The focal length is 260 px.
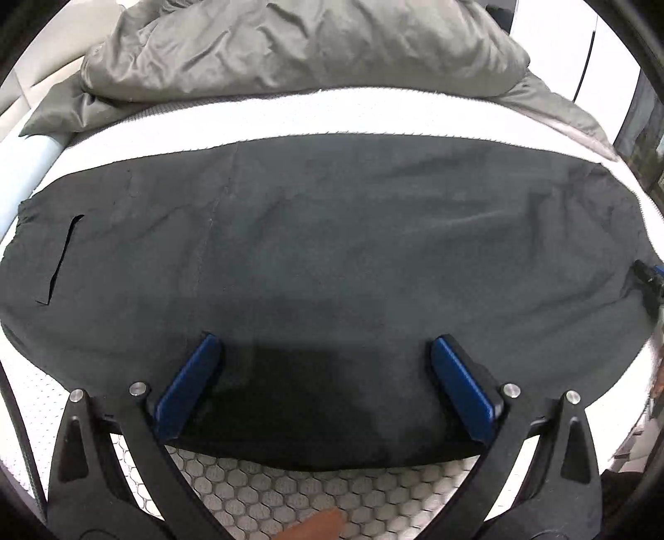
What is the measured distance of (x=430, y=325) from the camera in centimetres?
14.2

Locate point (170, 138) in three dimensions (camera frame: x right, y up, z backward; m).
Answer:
(-0.267, 0.218, -0.336)

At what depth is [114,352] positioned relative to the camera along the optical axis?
0.13 meters

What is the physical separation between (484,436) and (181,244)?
0.729ft

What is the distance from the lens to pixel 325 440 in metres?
0.11

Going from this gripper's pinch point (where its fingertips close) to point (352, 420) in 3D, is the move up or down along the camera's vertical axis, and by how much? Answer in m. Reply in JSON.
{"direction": "down", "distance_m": 0.044}

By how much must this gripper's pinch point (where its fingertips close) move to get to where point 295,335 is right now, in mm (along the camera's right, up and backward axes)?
(-18, -4, -9)

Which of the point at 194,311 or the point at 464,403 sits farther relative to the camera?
the point at 194,311

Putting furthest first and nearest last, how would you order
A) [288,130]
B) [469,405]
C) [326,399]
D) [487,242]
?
1. [288,130]
2. [487,242]
3. [326,399]
4. [469,405]

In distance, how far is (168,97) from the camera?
337mm

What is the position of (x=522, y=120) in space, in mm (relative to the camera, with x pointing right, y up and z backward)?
(472, 355, -408)

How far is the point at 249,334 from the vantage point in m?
0.14

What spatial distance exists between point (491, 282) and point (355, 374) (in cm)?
11.5

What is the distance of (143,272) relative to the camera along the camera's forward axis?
0.17 metres

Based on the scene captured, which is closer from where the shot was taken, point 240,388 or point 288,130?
point 240,388

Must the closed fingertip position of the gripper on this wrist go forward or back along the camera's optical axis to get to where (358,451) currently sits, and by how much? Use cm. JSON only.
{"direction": "back", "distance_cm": 2.5}

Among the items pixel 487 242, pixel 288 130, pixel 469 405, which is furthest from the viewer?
pixel 288 130

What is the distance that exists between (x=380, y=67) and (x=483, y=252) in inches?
15.16

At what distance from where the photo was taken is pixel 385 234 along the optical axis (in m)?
0.18

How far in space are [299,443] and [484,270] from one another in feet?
0.54

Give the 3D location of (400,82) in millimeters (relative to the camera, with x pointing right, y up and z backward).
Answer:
(133, 337, -366)

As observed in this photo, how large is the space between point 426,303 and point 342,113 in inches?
13.43

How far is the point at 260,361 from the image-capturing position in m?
0.13

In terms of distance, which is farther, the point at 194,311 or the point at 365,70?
the point at 365,70

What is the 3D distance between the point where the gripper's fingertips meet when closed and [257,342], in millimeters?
41

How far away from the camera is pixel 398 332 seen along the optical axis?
140 mm

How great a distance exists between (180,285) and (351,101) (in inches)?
15.20
